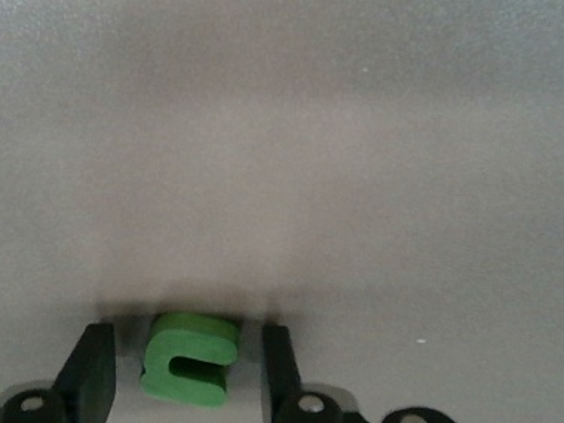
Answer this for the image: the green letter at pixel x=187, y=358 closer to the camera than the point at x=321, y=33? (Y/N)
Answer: N
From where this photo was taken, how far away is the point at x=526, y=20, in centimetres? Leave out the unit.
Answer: 13.6
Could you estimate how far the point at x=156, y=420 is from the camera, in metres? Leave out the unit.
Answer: 0.169
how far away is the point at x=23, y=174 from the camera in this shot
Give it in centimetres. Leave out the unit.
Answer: 14.1
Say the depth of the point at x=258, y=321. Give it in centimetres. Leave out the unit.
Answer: 16.0
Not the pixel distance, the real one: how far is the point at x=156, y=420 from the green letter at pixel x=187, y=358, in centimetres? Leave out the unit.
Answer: 2.4
